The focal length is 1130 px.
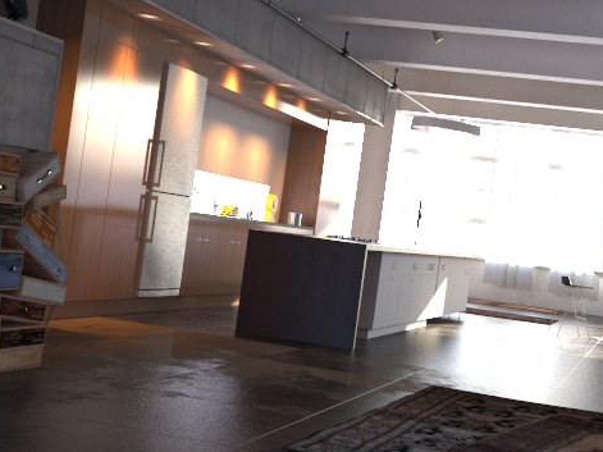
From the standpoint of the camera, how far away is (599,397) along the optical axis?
8.88m

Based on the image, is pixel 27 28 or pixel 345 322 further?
pixel 345 322

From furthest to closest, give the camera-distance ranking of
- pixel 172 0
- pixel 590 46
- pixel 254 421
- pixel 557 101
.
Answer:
pixel 557 101, pixel 590 46, pixel 172 0, pixel 254 421

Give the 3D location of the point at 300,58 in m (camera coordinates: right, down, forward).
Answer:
(-0.01, -1.94, 13.19)

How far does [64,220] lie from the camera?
31.5 ft

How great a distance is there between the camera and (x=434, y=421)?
6.53 meters

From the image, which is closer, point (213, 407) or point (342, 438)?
point (342, 438)

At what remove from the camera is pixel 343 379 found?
8115 millimetres

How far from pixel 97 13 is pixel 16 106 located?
6.92 feet

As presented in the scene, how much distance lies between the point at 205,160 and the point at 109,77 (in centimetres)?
365

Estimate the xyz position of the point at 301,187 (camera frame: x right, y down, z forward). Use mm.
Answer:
(8, -549, 16272)

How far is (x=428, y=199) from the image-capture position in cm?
2401

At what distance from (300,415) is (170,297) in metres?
5.76

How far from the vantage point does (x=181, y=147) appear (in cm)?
1144

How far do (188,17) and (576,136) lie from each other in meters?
14.6

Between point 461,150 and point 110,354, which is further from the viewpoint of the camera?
point 461,150

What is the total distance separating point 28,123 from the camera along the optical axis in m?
8.02

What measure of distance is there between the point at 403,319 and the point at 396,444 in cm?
707

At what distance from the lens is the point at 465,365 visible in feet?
33.0

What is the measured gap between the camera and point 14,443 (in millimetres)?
4845

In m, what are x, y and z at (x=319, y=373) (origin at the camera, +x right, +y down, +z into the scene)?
(0.14, 1.08, 8.31)

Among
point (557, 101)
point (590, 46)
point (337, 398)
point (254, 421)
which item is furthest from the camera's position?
point (557, 101)

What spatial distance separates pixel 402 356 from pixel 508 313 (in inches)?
387
